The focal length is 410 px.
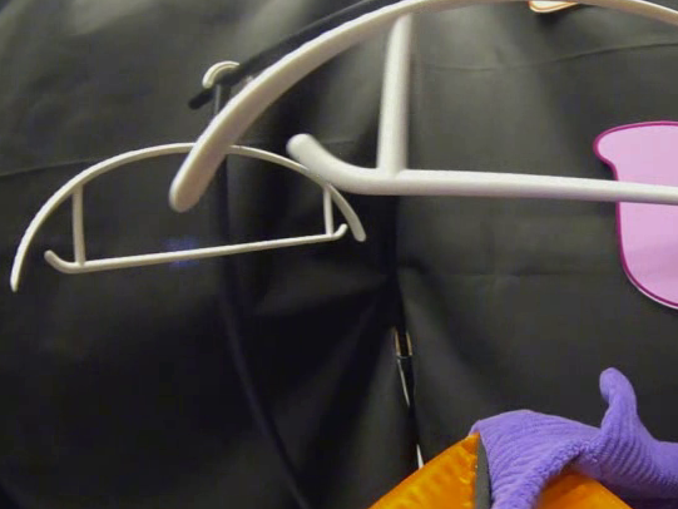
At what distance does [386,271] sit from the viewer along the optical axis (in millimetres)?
678

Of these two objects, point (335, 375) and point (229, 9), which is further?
point (335, 375)

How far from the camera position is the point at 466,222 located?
58.2 centimetres

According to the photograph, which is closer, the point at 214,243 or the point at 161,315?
the point at 214,243

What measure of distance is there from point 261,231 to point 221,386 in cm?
23.0

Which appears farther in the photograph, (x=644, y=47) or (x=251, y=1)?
(x=251, y=1)

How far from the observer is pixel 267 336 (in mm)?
546

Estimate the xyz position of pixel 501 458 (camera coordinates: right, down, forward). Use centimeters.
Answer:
(4.3, 7.1, 10.0)

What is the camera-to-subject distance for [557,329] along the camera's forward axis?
0.49 m

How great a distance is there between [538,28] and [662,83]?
0.22 meters

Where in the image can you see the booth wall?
(112, 44)

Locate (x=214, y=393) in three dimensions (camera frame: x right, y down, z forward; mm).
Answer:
(-173, 190, 471)

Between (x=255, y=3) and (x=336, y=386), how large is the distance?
67.2 centimetres

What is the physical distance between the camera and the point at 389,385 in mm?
687

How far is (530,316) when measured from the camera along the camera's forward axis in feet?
1.70

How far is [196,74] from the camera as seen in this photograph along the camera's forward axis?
0.45m

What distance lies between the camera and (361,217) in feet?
2.09

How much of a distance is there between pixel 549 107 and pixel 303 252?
42.0cm
